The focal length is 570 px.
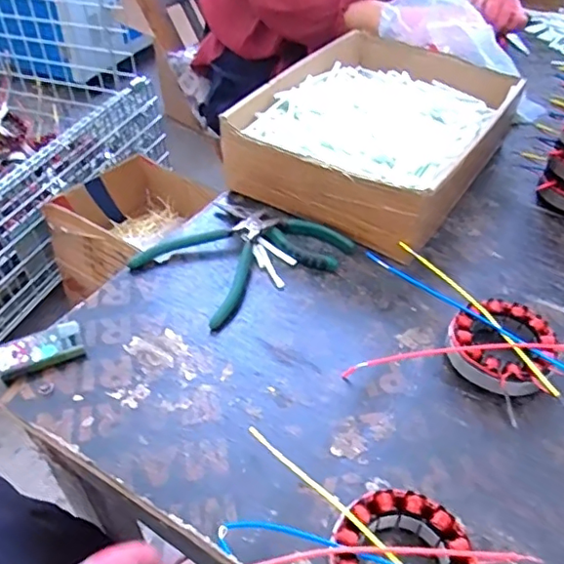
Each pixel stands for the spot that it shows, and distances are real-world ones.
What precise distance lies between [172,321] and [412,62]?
1.643 feet

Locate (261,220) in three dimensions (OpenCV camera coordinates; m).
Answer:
(-0.021, -0.063, 0.585)

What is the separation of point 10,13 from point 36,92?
0.646 feet

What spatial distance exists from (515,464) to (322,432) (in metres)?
0.143

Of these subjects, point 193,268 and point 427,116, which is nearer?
point 193,268

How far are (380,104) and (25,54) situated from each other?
1.093m

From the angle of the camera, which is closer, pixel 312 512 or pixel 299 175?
pixel 312 512

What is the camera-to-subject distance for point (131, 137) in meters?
1.303

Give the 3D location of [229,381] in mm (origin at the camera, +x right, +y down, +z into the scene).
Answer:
(-43, 81, 468)

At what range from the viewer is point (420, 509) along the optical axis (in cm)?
36.7

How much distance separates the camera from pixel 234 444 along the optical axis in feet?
1.401

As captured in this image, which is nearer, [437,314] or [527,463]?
[527,463]

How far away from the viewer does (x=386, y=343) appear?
0.503m

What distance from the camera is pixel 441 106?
70.8 centimetres

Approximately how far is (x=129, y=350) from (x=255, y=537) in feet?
0.631

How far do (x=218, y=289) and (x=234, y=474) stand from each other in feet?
0.609

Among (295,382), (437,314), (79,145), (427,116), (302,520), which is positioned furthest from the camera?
(79,145)

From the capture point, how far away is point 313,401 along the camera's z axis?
18.04 inches

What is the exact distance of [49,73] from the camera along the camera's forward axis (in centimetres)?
138.8

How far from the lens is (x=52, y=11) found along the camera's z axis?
1333 millimetres

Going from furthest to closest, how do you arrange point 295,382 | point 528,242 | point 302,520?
point 528,242 → point 295,382 → point 302,520

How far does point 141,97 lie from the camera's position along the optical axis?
1.303 meters

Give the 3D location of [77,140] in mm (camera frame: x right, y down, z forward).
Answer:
(-416, -289, 1163)
